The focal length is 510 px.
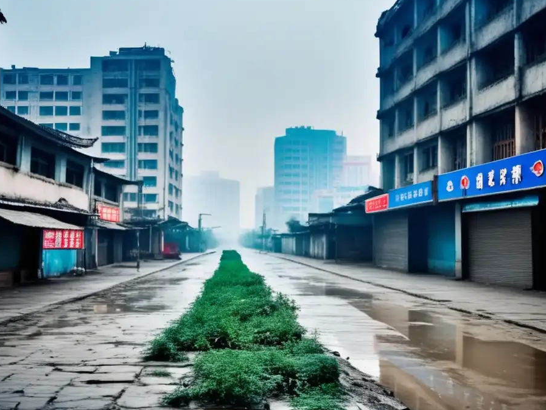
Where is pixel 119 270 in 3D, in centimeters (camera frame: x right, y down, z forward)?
(-1025, 438, 3392)

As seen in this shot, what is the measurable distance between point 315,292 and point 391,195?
1542cm

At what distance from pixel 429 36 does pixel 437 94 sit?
16.8 ft

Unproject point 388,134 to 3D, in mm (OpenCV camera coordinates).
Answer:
(9010, -5453, 40044)

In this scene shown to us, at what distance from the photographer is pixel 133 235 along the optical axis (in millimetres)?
50870

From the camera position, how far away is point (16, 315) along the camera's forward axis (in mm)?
13093

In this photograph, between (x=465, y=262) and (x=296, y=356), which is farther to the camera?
(x=465, y=262)

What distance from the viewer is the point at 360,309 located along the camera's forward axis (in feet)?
49.4

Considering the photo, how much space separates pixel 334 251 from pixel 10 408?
51.3 m

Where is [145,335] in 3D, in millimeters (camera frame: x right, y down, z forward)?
(-2555, 2629, 10242)

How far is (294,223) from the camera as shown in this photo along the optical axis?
7548 centimetres

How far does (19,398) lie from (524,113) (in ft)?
72.6

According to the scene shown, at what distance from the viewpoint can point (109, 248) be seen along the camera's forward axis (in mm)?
41781

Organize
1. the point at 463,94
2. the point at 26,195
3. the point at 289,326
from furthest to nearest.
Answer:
the point at 463,94 > the point at 26,195 > the point at 289,326

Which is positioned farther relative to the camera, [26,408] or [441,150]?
[441,150]

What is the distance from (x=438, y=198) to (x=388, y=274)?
21.4 feet

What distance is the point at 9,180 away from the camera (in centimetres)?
2194

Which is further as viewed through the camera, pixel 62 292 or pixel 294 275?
pixel 294 275

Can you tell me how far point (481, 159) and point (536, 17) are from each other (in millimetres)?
6938

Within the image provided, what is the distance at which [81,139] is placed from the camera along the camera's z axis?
97.5 feet

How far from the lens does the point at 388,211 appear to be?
37.0m

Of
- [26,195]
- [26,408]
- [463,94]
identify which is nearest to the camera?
[26,408]

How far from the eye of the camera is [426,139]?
1244 inches
